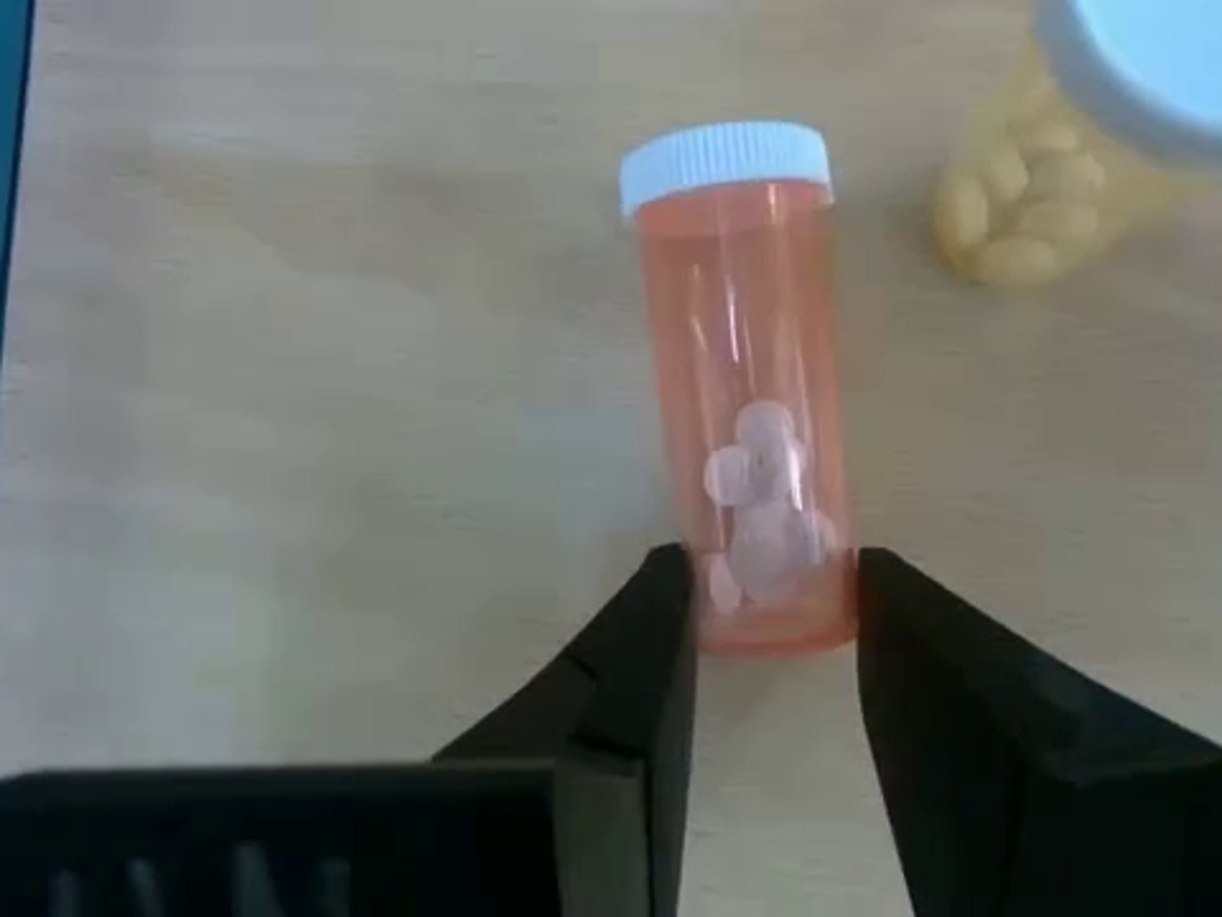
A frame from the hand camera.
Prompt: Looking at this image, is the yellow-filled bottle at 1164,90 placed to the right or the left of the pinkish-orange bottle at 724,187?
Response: right

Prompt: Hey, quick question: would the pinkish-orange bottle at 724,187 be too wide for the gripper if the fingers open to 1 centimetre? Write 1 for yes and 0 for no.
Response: 1

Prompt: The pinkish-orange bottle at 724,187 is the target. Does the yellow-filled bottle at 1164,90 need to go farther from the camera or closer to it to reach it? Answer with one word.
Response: farther

